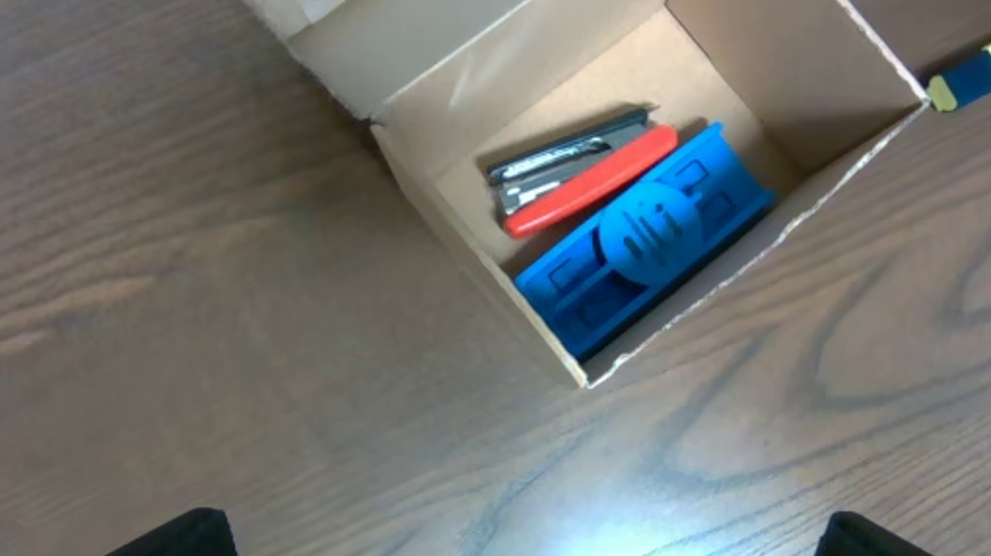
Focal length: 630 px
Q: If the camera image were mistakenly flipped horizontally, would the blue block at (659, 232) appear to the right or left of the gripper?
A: left
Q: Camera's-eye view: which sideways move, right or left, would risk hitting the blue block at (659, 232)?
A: right
